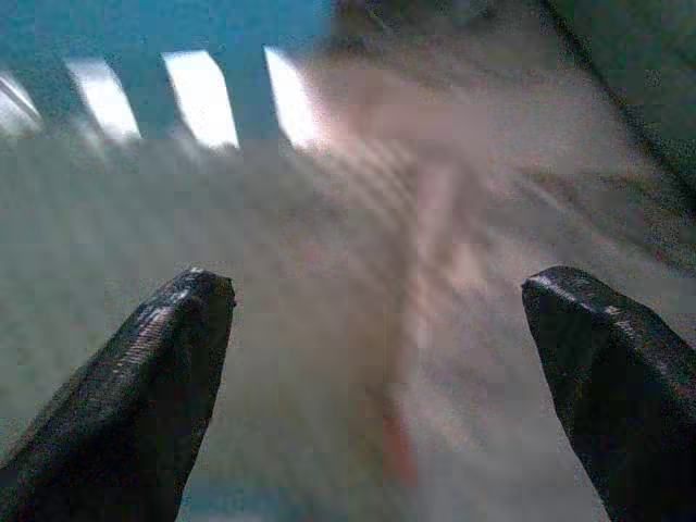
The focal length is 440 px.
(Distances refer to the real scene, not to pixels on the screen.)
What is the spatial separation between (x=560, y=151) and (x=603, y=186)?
0.110 metres

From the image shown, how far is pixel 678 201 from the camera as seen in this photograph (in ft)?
2.680

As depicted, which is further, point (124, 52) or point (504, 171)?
point (504, 171)

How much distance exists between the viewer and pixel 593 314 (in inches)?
2.97

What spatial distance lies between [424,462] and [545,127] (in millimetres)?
735

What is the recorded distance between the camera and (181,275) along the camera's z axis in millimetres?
93

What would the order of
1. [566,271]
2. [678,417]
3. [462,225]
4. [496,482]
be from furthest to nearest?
[462,225]
[496,482]
[566,271]
[678,417]

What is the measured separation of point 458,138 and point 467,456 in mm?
633

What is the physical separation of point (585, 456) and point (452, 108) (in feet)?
3.290

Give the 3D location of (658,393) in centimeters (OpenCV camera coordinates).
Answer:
(4.3, 1.9, 6.2)

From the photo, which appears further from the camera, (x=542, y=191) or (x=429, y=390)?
(x=542, y=191)

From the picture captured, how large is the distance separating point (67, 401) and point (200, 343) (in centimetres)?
2.5

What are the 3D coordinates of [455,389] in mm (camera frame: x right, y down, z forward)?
(144, 181, 601)

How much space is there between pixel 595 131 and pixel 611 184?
0.148 m

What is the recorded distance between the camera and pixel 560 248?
0.758m

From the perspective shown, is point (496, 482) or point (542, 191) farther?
point (542, 191)

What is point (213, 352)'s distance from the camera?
0.296 feet

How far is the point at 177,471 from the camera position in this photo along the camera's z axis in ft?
0.242

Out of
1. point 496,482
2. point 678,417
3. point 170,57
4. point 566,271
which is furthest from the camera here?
point 496,482

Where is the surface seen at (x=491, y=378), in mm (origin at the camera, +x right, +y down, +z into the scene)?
(195, 168, 606)

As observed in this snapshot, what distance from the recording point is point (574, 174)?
33.81 inches

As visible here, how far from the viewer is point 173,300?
7.9 centimetres

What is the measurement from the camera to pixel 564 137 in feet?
3.003
